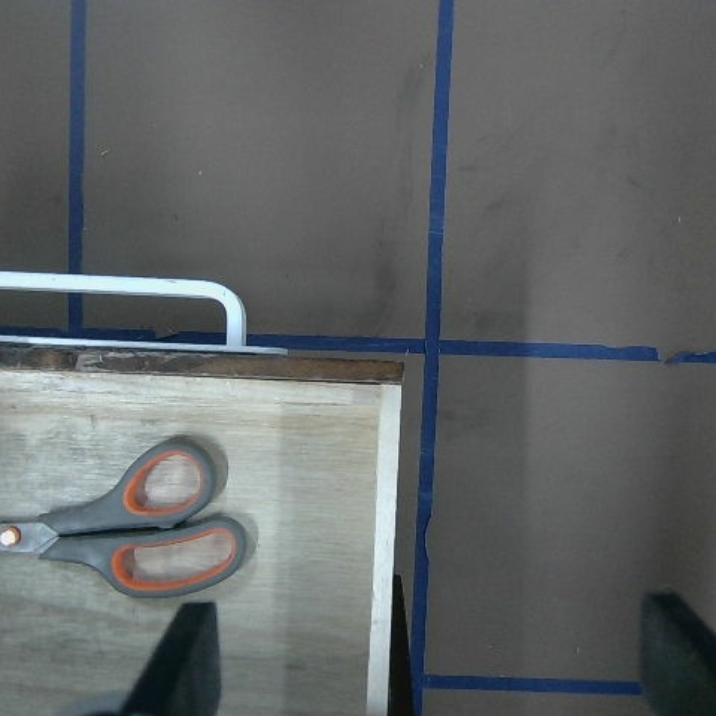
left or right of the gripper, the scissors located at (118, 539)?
Looks like left.
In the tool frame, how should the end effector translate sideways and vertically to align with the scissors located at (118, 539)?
The gripper should go 14.5 centimetres to the left and 5.4 centimetres down.
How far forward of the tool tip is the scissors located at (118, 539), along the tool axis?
Estimated 19.4 centimetres.
